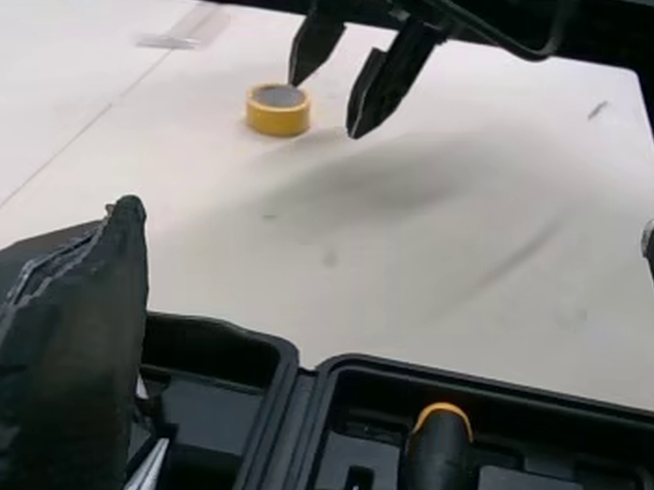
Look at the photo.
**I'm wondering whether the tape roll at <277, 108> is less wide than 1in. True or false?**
false

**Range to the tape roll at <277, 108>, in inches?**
19in

